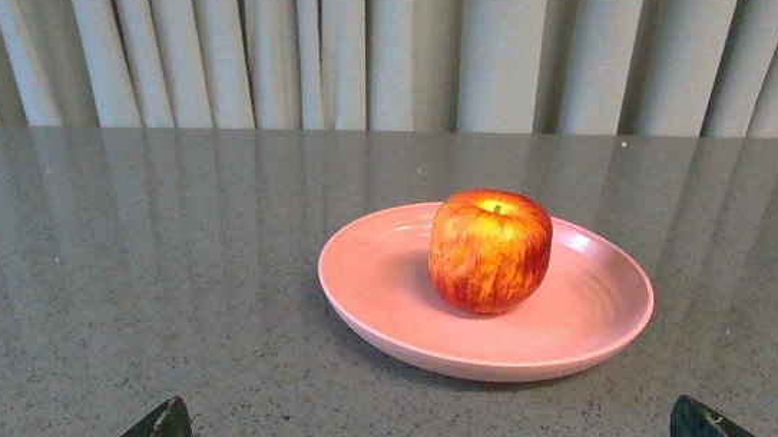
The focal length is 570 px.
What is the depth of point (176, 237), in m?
0.437
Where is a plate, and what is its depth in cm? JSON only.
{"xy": [591, 305], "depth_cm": 34.2}
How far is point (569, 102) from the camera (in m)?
0.711
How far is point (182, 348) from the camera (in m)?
0.312
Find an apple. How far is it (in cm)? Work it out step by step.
Position in the image: (489, 255)
Opposite edges: (481, 314), (497, 190)
Span in pixels = √((497 - 481)² + (314 - 190)²) = 125 px
True span ≈ 7.1 cm
Depth = focal length · true span / span in pixels = 570 · 7.1 / 125 = 32.4 cm
